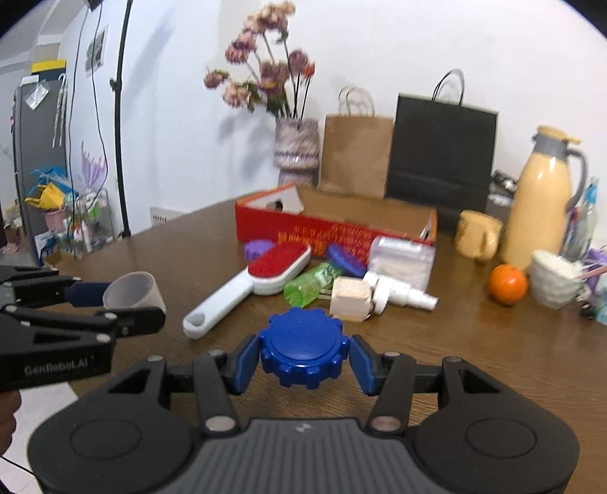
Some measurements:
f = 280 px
Find a blue cap. Give the pixel, then the depth in cm. Format: JSON
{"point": [304, 348], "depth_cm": 13.5}
